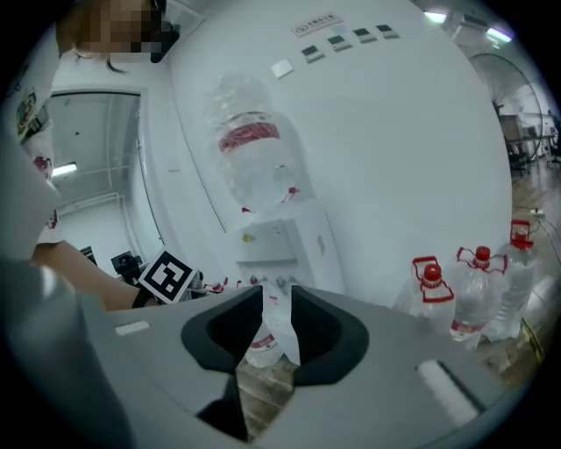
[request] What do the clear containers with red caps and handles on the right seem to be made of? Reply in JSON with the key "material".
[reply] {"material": "plastic"}
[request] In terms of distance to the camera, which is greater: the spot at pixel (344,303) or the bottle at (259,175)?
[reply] the bottle at (259,175)
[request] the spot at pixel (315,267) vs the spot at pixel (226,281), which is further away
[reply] the spot at pixel (226,281)
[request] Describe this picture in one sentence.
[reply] A fisheye view past a black gripper shows a white water dispenser with a large clear jug on top against a white wall, with more red-capped jugs on the right and a person partly visible on the left.
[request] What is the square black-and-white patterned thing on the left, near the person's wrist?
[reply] A printed square marker tag
